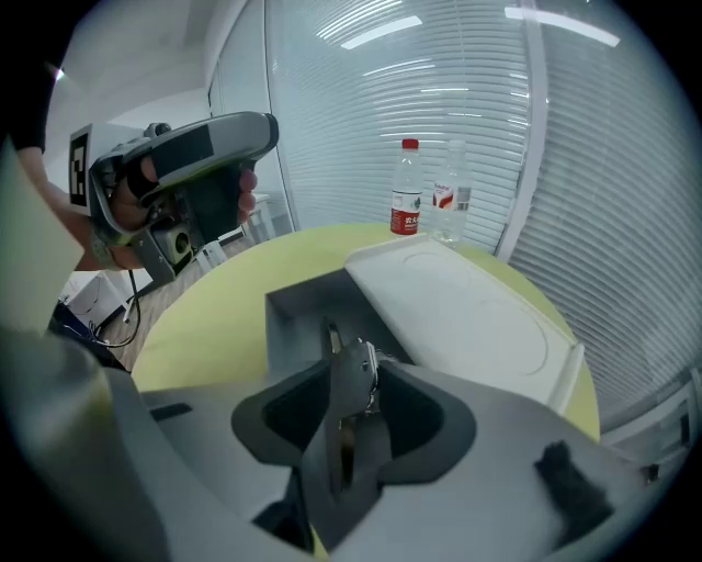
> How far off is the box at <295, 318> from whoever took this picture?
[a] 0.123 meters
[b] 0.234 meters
b
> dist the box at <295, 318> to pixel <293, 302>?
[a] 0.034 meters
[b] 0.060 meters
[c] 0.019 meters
a
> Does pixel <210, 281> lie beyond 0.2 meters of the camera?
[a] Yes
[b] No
a
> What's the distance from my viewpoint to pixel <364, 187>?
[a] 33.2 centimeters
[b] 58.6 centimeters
b
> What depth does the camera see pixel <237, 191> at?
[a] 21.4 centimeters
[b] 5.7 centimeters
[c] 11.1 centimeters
c
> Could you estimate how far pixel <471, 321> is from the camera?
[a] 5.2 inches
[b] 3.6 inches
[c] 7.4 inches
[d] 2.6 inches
a
